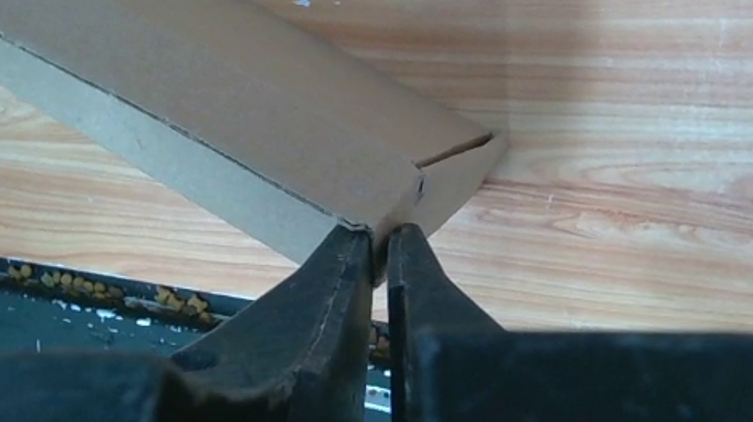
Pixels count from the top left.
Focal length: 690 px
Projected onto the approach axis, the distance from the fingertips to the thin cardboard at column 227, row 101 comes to 3.3 cm.
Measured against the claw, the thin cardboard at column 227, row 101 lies left.
